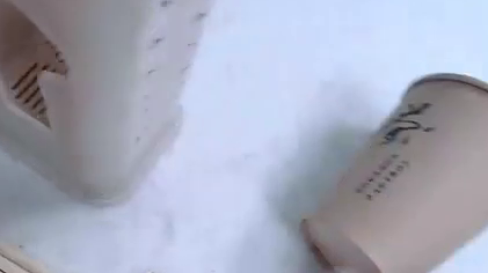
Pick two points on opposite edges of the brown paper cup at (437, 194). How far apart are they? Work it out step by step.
Physical size ≈ 6.0 cm
Endpoints: (369, 142), (482, 229)
Size in pixels = √((482 − 369)² + (229 − 142)²) = 143 px
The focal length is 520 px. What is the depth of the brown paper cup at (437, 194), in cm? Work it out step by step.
Distance = focal length × physical size / size in pixels = 520 × 6.0 / 143 = 21.8 cm
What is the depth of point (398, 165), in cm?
22.4
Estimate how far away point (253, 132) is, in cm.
29.2
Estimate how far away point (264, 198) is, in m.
0.280
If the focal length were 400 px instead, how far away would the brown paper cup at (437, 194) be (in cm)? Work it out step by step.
Distance = focal length × physical size / size in pixels = 400 × 6.0 / 143 = 16.8 cm
